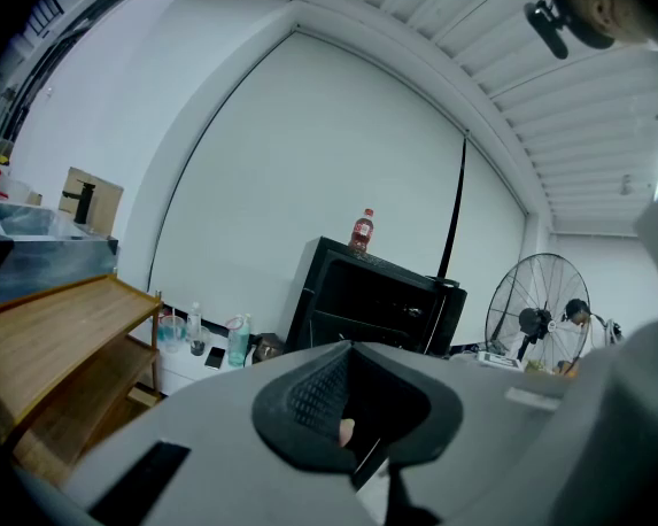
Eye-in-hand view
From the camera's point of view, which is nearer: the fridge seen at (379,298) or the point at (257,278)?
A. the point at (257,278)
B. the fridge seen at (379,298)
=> B.
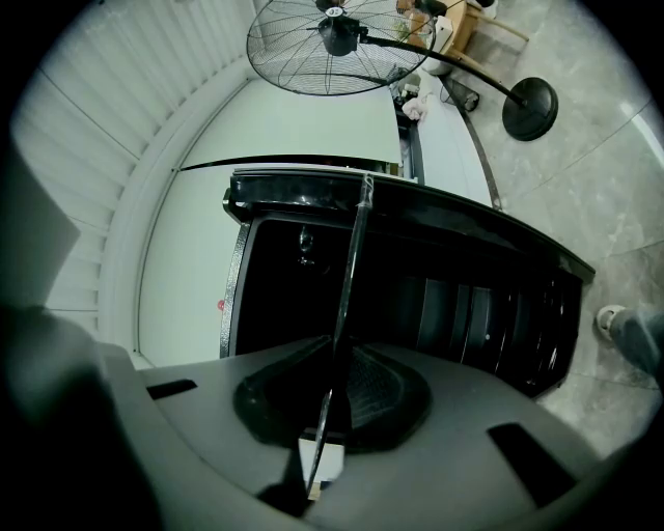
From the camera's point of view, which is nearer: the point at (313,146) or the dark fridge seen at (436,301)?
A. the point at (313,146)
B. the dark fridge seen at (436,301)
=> B.
